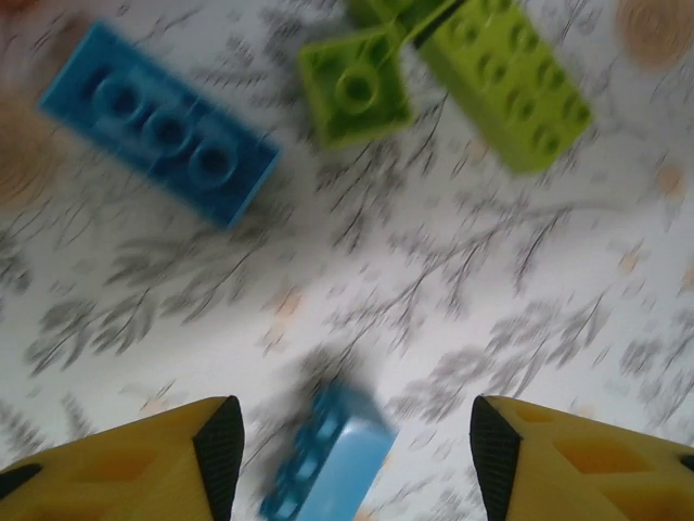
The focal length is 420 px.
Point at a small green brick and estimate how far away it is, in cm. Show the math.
Position in the image: (352, 78)
Endpoints: (344, 39), (369, 138)
Apparent size = sqrt((369 - 344)^2 + (138 - 39)^2) = 102 px
True size ≈ 3.2 cm
Depth = focal length * true size / apparent size = 420 * 3.2 / 102 = 13.2 cm
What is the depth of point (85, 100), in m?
0.123
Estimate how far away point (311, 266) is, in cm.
16.3
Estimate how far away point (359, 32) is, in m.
0.155
